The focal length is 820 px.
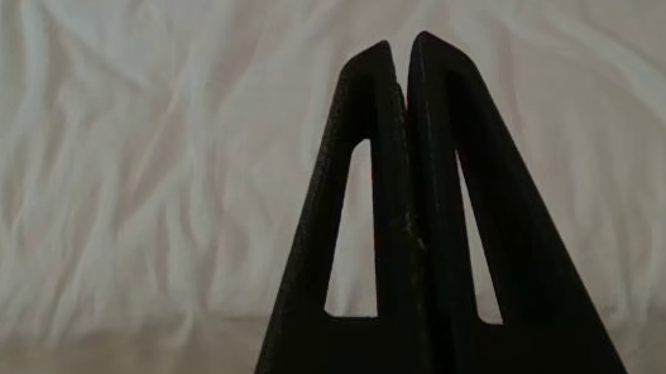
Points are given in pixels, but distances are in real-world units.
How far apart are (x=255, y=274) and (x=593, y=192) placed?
19.3 cm

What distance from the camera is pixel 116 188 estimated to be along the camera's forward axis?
46.8 cm

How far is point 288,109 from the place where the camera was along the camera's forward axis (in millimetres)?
497

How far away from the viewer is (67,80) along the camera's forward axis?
0.52 metres

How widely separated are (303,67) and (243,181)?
9.6 centimetres

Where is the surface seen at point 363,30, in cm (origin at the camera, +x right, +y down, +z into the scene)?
(1.9, -10.5, 54.2)

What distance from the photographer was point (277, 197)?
0.46 meters

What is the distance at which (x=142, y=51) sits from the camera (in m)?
0.53

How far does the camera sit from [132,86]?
20.14 inches

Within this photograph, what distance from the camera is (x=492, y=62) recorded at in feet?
1.70

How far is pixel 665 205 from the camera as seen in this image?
45.9 cm

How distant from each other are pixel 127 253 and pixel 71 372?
0.07 meters

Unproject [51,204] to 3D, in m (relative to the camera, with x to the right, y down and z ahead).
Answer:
(-0.160, 0.009, 0.464)

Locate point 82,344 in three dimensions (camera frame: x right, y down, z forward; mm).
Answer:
(-135, 83, 449)

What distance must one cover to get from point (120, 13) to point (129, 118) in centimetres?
10.4

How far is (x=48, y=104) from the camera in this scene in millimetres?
503
